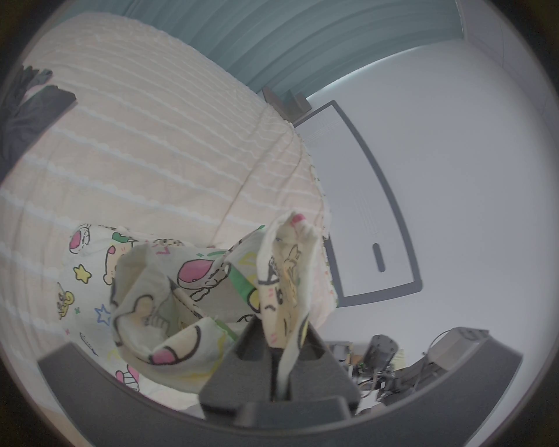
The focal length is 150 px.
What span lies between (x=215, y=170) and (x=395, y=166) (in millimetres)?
944

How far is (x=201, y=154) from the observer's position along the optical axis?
0.358 m

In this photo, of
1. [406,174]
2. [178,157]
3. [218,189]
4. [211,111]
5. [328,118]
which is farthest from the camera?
[328,118]

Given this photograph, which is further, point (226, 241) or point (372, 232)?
point (372, 232)

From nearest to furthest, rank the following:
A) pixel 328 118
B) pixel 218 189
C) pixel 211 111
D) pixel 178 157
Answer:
pixel 178 157
pixel 218 189
pixel 211 111
pixel 328 118

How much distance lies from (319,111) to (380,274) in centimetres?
133.1

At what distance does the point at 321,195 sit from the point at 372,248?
15.93 inches

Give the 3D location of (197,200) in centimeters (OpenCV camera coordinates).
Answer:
(-18.3, -5.1, 31.1)

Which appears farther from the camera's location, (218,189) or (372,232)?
(372,232)

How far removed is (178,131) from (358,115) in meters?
1.182

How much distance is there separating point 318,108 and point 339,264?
128.8 centimetres

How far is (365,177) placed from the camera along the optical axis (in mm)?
813

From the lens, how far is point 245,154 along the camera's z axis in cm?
51.7

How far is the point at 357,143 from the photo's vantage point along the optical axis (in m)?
0.874

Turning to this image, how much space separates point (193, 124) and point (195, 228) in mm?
325

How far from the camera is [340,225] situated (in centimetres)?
86.3

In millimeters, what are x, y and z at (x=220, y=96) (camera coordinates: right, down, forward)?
(-265, -575, 529)

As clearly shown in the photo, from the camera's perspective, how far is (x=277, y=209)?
54.1 cm

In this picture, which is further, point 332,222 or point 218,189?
point 332,222

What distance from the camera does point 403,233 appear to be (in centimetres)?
64.5

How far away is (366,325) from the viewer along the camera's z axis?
2.194ft

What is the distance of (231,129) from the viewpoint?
1.674 ft

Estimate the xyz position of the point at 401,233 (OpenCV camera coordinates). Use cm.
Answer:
(63.8, 5.2, 65.0)
